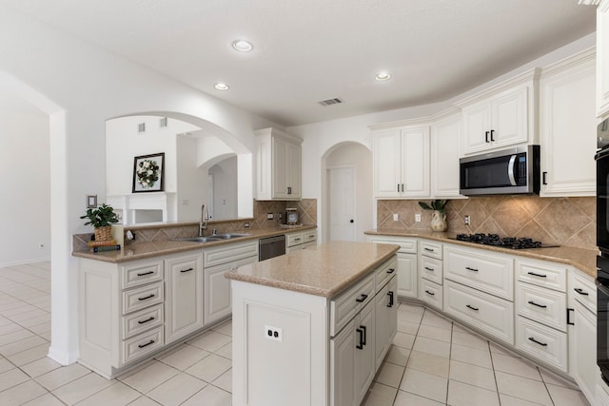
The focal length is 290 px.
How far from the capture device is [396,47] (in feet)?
8.41

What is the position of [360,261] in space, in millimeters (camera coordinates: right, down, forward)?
(383, 399, 1960)

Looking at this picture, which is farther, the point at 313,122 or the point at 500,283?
the point at 313,122

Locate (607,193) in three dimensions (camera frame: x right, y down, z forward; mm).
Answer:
(1584, -50, 1490)

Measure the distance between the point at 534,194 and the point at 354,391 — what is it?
2.33m

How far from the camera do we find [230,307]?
10.6ft

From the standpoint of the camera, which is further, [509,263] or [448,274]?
[448,274]

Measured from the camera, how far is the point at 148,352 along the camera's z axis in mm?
2365

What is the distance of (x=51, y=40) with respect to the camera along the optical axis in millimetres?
2266

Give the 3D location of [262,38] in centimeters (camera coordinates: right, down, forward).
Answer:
(-36, -140, 242)

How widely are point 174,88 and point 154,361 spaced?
109 inches

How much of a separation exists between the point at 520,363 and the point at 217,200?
744 cm

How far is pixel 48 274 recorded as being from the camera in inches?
201

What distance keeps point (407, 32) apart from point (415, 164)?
72.4 inches

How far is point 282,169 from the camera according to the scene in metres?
4.66

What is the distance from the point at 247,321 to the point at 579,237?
9.63ft

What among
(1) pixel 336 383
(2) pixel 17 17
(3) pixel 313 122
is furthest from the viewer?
(3) pixel 313 122

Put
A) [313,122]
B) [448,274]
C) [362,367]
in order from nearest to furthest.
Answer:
[362,367]
[448,274]
[313,122]

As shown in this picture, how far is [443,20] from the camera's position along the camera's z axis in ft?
7.18

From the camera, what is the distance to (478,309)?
2.78 meters

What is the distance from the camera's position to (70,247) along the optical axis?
2.35 metres

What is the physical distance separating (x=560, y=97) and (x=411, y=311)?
2.62 meters

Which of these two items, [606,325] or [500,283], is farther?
[500,283]
